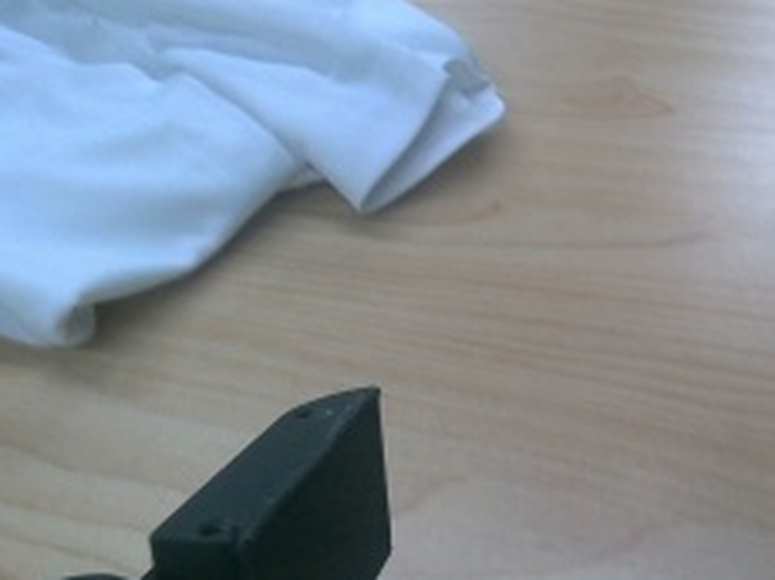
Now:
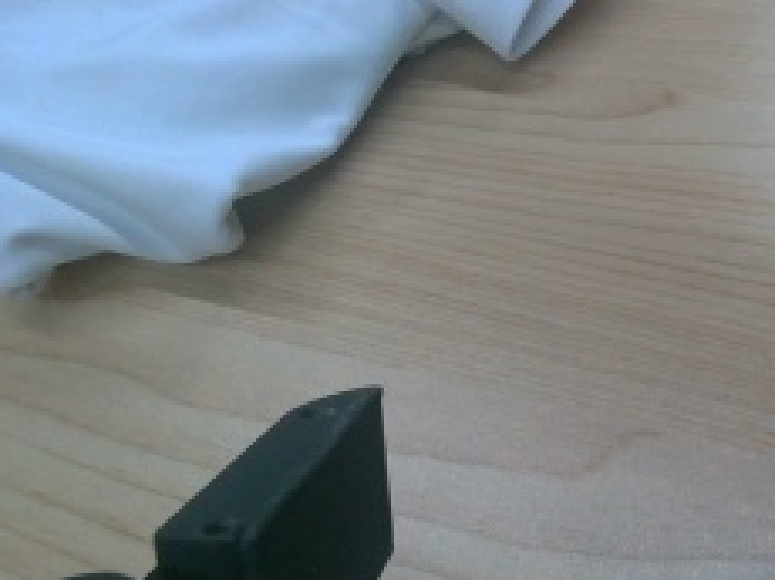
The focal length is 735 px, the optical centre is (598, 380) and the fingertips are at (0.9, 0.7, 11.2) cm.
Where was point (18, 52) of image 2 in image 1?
out of view
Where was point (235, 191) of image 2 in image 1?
[94, 295]
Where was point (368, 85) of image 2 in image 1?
[236, 218]
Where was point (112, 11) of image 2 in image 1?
[21, 137]
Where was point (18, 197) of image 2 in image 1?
out of view
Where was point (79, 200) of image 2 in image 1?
out of view
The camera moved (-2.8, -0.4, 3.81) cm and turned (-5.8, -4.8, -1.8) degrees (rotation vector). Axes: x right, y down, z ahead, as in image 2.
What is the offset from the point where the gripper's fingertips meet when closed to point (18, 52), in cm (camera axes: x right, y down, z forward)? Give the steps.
In image 1: out of view, so can't triangulate
Depth by eye ≈ 17.3 cm
Right of the camera ≈ -13.8 cm
Down from the camera ≈ -7.8 cm
From the fingertips = (right, down, depth) - fingertips = (-13.8, -7.8, 17.3) - (0.9, 0.7, 11.2) = (-14.7, -8.5, 6.1) cm
Would closing now pinch that exact spot? no
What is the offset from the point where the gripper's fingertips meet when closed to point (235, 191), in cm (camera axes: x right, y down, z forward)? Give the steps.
In image 1: (94, 295)
Lens distortion: too large to triangulate
Depth by eye ≈ 16.3 cm
Right of the camera = (x - centre x) * depth / focal length = (235 - 598) * 16.3 / 735 = -8.1 cm
Down from the camera = (y - centre y) * depth / focal length = (191 - 380) * 16.3 / 735 = -4.2 cm
From the fingertips = (right, down, depth) - fingertips = (-8.1, -4.2, 16.3) - (0.9, 0.7, 11.2) = (-9.0, -4.9, 5.1) cm
Would closing now pinch that exact spot? no
